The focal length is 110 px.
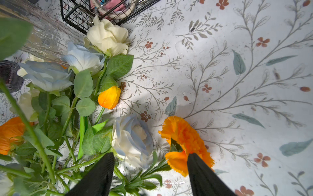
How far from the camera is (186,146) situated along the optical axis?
12.8 centimetres

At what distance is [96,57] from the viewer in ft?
0.66

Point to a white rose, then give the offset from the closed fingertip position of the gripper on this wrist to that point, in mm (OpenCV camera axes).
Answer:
[132, 140], offset (-27, 7, 56)

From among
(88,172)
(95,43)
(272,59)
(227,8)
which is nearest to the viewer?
(88,172)

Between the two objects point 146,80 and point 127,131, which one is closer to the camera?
point 127,131

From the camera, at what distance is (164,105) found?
18.9 centimetres

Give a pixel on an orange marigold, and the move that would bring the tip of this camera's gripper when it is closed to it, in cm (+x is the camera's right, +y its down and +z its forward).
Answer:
(183, 134), offset (3.8, -0.6, 4.0)

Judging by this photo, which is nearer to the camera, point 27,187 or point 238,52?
point 238,52

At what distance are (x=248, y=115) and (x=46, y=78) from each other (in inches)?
12.31

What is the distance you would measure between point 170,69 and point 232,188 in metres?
0.18

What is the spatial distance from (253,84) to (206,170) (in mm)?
140

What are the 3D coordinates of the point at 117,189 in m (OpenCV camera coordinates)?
(-0.057, 0.145, 0.182)

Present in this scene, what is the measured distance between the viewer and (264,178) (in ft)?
0.44

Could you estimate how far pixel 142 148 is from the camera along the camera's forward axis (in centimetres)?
15.5

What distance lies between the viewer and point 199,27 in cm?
18.0

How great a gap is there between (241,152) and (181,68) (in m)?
0.14

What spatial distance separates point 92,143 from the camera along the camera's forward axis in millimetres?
195

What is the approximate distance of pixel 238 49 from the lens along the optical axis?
0.16m

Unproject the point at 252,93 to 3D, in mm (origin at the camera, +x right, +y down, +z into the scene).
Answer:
(135, -3, 147)
